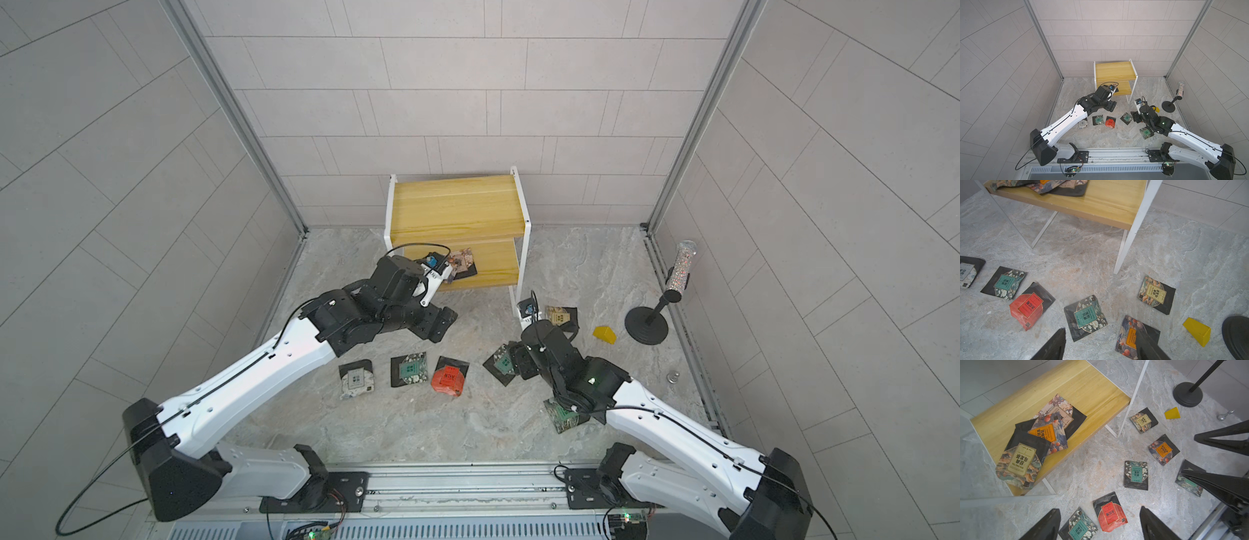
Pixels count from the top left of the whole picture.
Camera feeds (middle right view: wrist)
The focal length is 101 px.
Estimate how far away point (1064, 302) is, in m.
0.273
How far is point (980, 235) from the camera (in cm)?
35.8
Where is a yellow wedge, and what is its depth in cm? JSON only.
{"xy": [1197, 331], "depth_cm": 23.6}
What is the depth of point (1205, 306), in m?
0.279
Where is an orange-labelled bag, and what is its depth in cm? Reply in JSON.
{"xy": [1130, 337], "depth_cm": 24.0}
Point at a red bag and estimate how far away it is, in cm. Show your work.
Position in the image: (1030, 306)
Endpoints: (1020, 295), (1041, 315)
Apparent span = √((1041 - 1020)² + (315 - 295)²) = 29 px
Real span ≈ 7.9 cm
Distance from the camera = focal length × real span / apparent span = 101 × 7.9 / 29 = 27.5 cm
